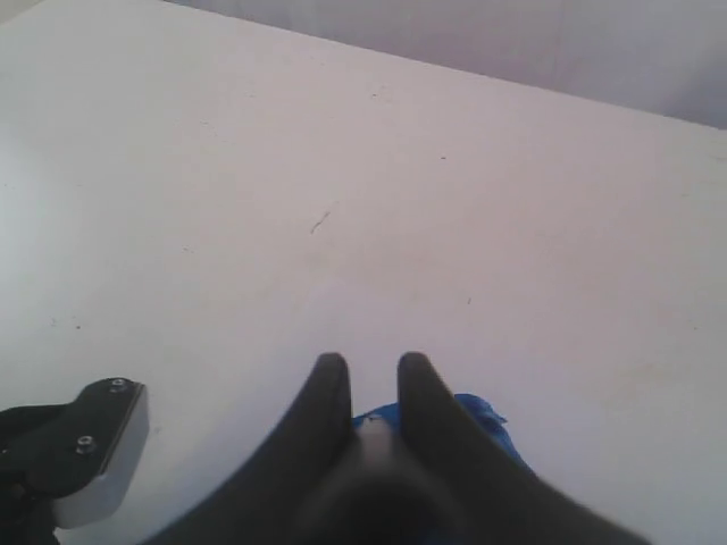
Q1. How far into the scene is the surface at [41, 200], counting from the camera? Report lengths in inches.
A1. 22.6

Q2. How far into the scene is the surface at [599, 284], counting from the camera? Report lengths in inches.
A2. 16.0

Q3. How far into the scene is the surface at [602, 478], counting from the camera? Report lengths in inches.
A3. 12.4

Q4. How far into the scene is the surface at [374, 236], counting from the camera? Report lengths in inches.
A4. 18.6

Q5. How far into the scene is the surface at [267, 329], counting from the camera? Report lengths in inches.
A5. 16.5

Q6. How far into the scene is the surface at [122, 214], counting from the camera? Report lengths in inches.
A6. 21.3

